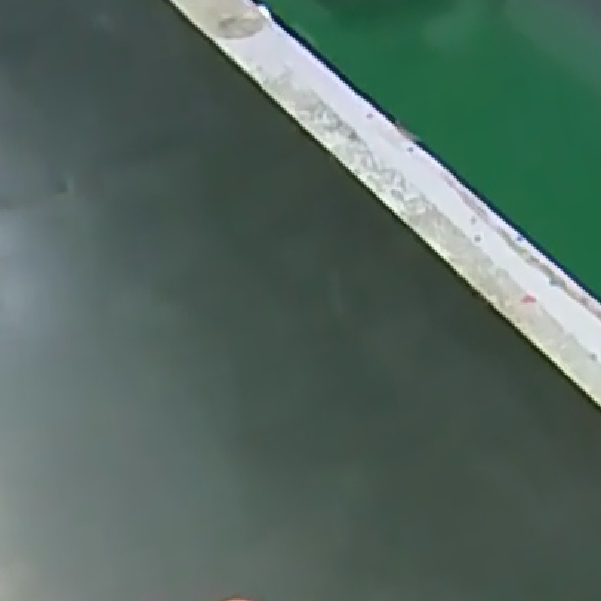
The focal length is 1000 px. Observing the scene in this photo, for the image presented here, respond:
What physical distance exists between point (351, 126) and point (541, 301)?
132mm

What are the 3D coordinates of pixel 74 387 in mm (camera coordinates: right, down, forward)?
(-77, 29, 347)

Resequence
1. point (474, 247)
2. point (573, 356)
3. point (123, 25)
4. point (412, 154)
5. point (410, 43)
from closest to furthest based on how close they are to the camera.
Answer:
point (573, 356)
point (474, 247)
point (412, 154)
point (123, 25)
point (410, 43)

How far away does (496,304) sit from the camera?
1.258 feet

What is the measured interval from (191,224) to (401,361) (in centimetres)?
10.7

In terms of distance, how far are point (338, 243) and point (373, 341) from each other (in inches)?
2.04

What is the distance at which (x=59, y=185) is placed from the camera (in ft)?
1.379

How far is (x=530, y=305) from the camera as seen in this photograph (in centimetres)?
38.3

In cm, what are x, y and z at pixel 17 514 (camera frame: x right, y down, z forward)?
(-8.6, 6.5, 31.3)

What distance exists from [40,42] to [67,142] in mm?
83

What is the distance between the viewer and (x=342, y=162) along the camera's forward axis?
44.5 centimetres

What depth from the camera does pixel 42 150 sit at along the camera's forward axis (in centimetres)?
43.1

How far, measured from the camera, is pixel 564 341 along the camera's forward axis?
37.1 cm

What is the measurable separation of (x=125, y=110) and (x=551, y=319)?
214 millimetres

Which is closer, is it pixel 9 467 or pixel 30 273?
pixel 9 467

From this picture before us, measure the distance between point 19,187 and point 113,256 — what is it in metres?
0.059

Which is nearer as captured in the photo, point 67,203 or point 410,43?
point 67,203

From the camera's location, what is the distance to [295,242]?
401 millimetres

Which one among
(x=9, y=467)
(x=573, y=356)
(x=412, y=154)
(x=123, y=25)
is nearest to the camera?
(x=9, y=467)

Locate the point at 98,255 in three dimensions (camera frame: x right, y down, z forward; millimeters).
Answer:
(-78, -18, 391)

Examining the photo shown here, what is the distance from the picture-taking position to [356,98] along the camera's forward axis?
474mm

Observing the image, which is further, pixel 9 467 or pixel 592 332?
pixel 592 332

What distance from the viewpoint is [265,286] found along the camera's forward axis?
0.383 meters
